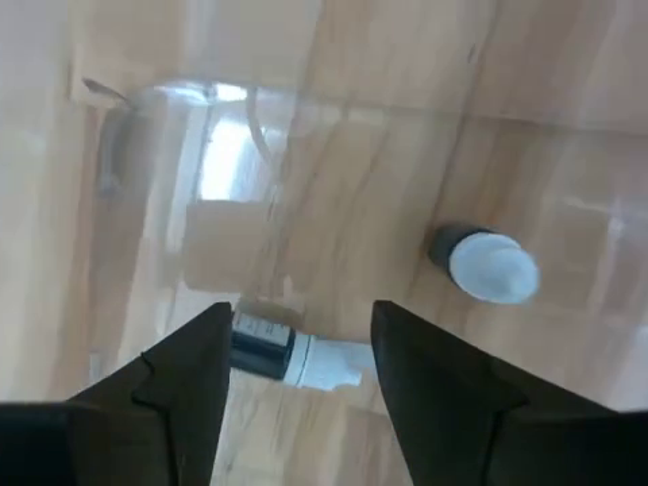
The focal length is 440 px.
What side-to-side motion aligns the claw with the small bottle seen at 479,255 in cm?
Roughly 4.7 centimetres to the right for the small bottle seen at 479,255.
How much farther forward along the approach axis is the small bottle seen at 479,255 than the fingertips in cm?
Around 1.1 centimetres to go.
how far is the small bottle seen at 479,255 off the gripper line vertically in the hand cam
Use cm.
Target offset 1.4 centimetres up.
